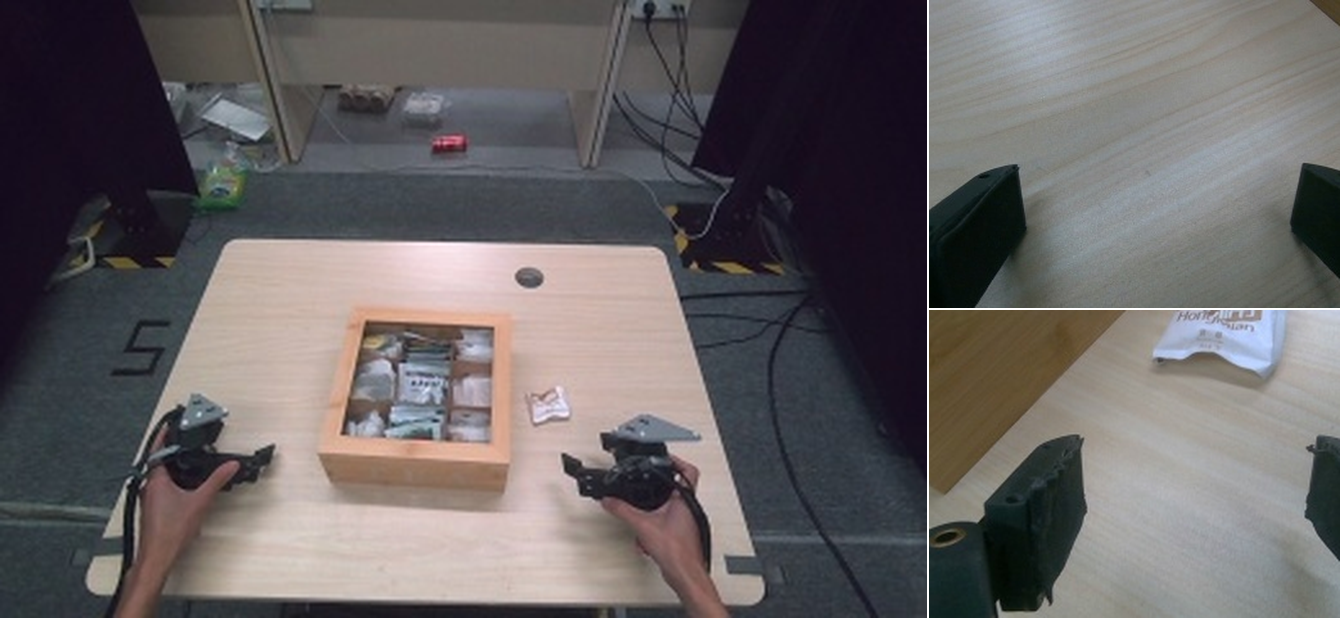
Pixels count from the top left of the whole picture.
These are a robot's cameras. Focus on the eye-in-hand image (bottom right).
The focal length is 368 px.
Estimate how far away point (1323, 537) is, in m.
0.090
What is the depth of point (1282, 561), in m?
0.122
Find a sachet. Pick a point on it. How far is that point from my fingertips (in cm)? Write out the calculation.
Where the fingertips would meet: pixel (1191, 454), depth ≈ 11.2 cm
Sachet: pixel (1224, 329), depth ≈ 16.3 cm
Ahead = object depth − fingertip depth = 16.3 − 11.2 = 5.1 cm
Right of the fingertips ≈ 1.9 cm
Down from the fingertips ≈ -5.3 cm
Distance = √(ahead² + right² + down²) = √(5.1² + 1.9² + (-5.3)²) = 7.6 cm
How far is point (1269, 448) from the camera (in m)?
0.146
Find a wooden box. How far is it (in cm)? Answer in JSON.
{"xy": [958, 339], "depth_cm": 13.1}
